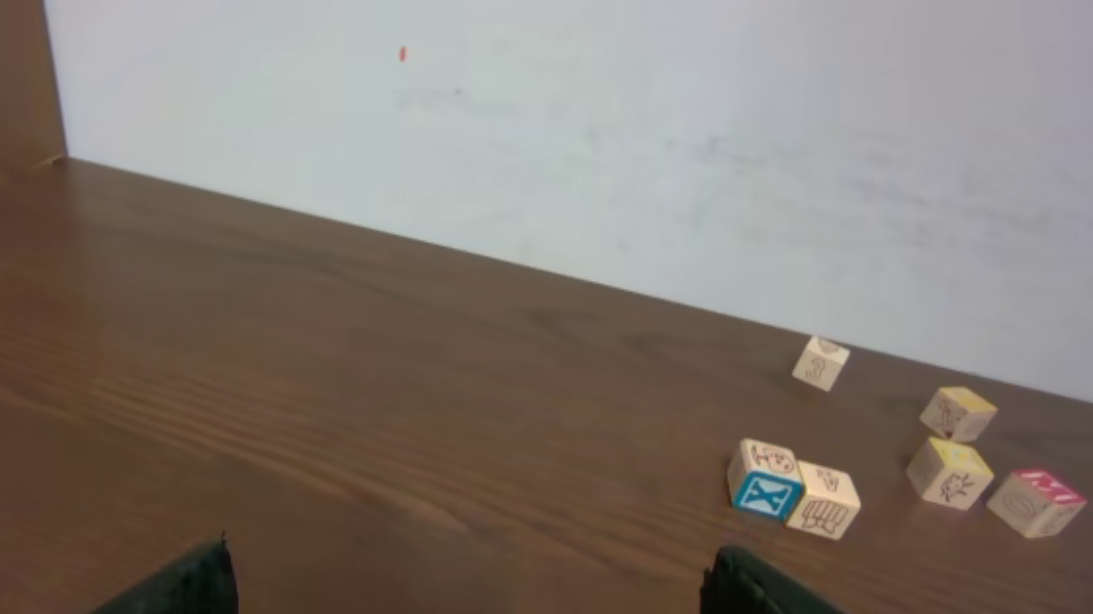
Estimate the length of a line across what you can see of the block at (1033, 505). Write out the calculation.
Physical size: about 3.9 cm
Edges: (1015, 529), (1055, 479)
Size in pixels = sqrt((1055 - 1015)^2 + (529 - 479)^2) = 64 px
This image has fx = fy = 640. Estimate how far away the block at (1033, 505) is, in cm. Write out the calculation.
Distance = focal length * physical size / size in pixels = 640 * 3.9 / 64 = 39.0 cm
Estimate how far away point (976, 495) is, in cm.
39.8
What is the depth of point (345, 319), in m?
0.481
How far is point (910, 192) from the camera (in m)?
0.520
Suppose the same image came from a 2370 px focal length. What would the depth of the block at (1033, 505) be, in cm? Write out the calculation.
Distance = focal length * physical size / size in pixels = 2370 * 3.9 / 64 = 144.4 cm
